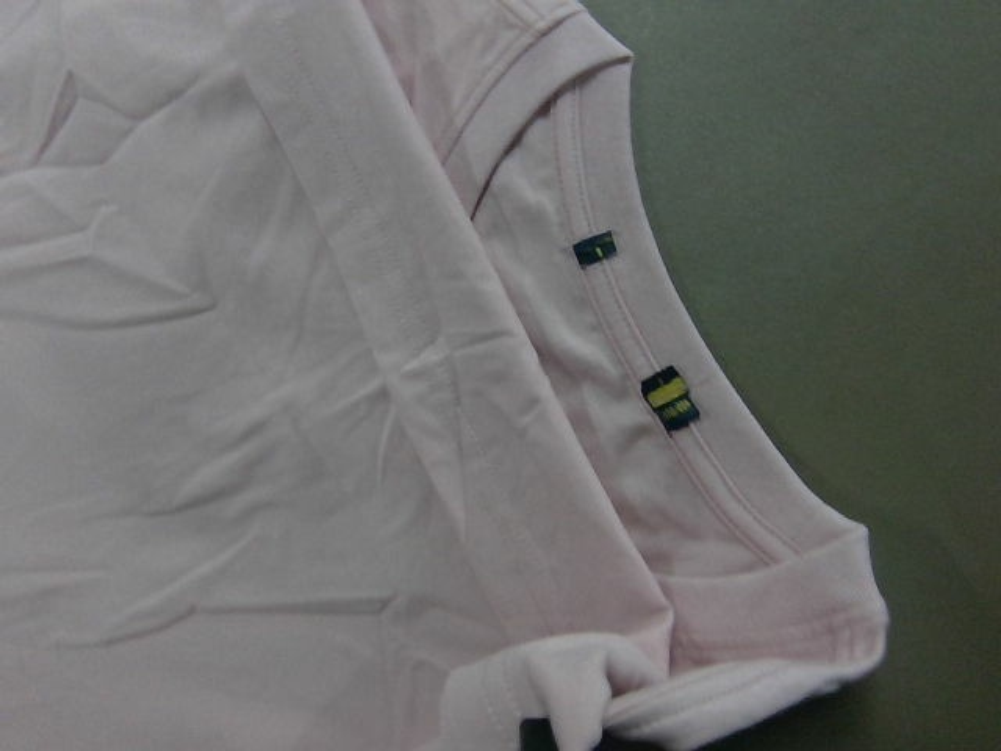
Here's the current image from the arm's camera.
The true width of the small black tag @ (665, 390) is 0.011 m.
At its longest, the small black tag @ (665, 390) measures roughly 0.017 m.
